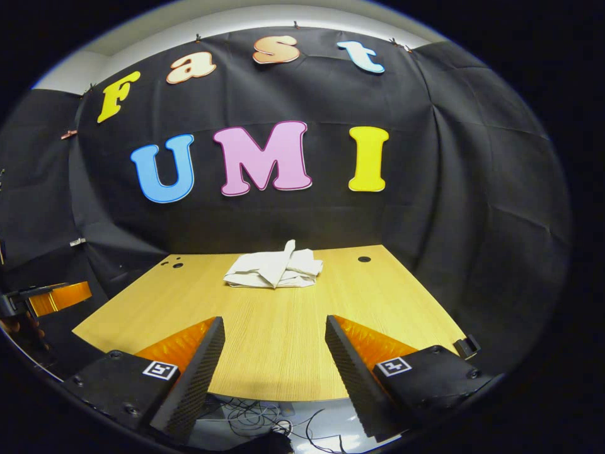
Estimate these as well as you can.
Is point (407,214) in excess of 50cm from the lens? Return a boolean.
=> true
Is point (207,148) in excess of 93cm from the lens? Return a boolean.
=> false
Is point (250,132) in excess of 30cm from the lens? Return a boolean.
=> true
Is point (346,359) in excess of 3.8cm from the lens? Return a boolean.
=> true
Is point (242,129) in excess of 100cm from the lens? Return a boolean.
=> false
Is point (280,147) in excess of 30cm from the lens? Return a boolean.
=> true
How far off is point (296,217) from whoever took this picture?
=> 75.5cm
